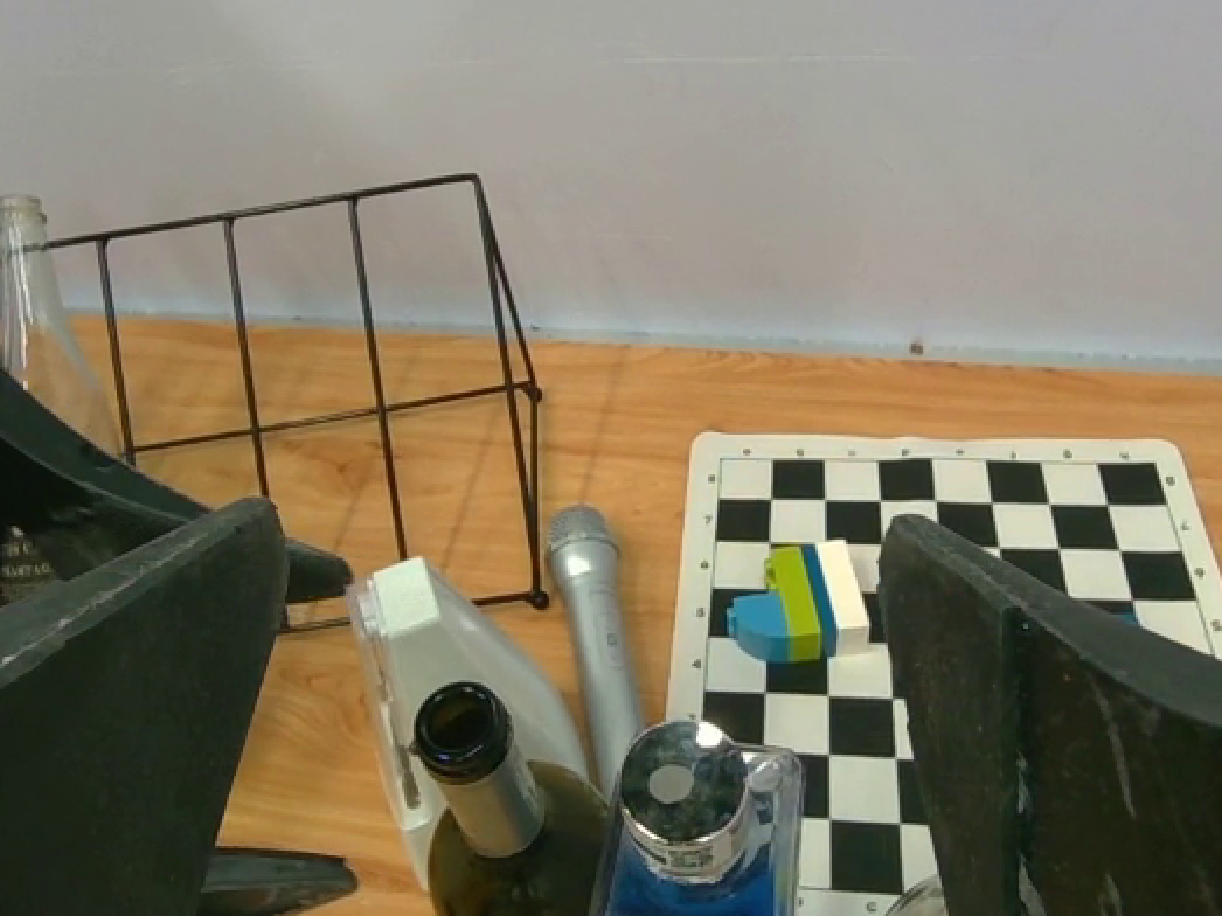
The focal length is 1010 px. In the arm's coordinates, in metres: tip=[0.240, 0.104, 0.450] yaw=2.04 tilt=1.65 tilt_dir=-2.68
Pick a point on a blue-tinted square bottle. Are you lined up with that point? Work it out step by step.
Blue-tinted square bottle: pixel (697, 865)
Spot straight below the gripper: (660, 880)
Offset right in the image ~ 0.009 m
Offset up in the image ~ 0.003 m
Image right, in the arm's axes = (cos(yaw), sin(yaw)) = (cos(2.04), sin(2.04)) = (-0.452, 0.892)
Image up, in the arm's axes = (-sin(yaw), cos(yaw)) = (-0.892, -0.452)
Move = offset right * image right + offset up * image up = 0.009 * (-0.452, 0.892) + 0.003 * (-0.892, -0.452) = (-0.007, 0.007) m
Goal = tip + move = (0.240, 0.104) + (-0.007, 0.007) = (0.233, 0.111) m
Length of the move = sqrt((-0.007)**2 + 0.007**2) = 0.010 m
Lined up (within 0.02 m)? 0.010 < 0.02, so yes
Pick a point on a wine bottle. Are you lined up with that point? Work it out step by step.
Wine bottle: pixel (519, 840)
Spot straight below the gripper: (660, 880)
Offset right in the image ~ -0.051 m
Offset up in the image ~ 0.036 m
Image right, in the arm's axes = (cos(yaw), sin(yaw)) = (cos(2.04), sin(2.04)) = (-0.452, 0.892)
Image up, in the arm's axes = (-sin(yaw), cos(yaw)) = (-0.892, -0.452)
Move = offset right * image right + offset up * image up = -0.051 * (-0.452, 0.892) + 0.036 * (-0.892, -0.452) = (-0.009, -0.062) m
Goal = tip + move = (0.240, 0.104) + (-0.009, -0.062) = (0.231, 0.042) m
Length of the move = sqrt((-0.009)**2 + (-0.062)**2) = 0.063 m
Lined up (within 0.02 m)? 0.063 >= 0.02, so no
